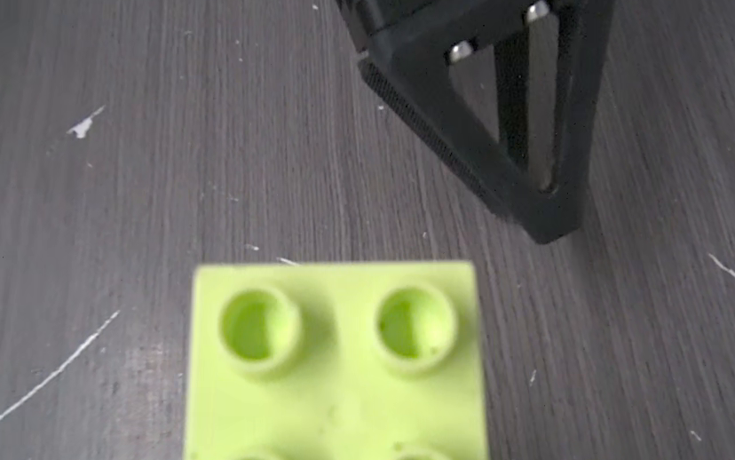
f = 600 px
> Give the 3D distance separating point [394, 272] and point [547, 226]. (in centimeters) Roughly is fine. Write numbers in words.
Thirteen centimetres.
> depth of point [278, 450]
(in centimeters) Roughly is fine. Write numbers in words.
Seven centimetres.
> Depth reading at point [422, 215] in centimeters? Roughly is fine. Write numbers in words.
Twenty-six centimetres.
> farther from camera: point [547, 226] than point [192, 149]?
No.
